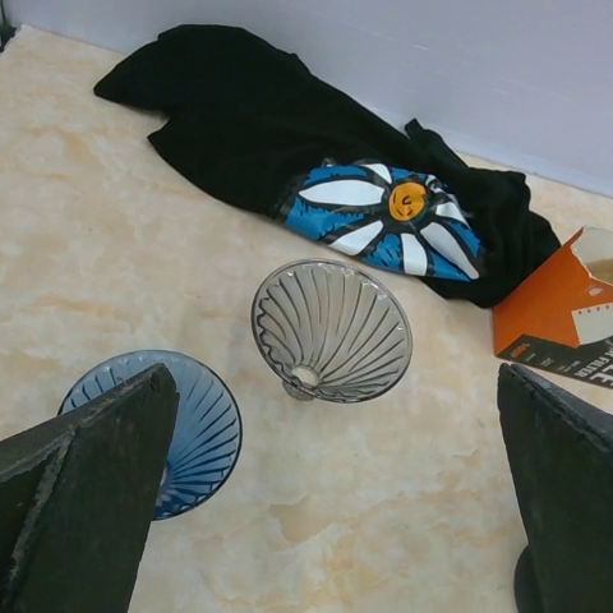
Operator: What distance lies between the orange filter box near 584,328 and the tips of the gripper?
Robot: 36.8 cm.
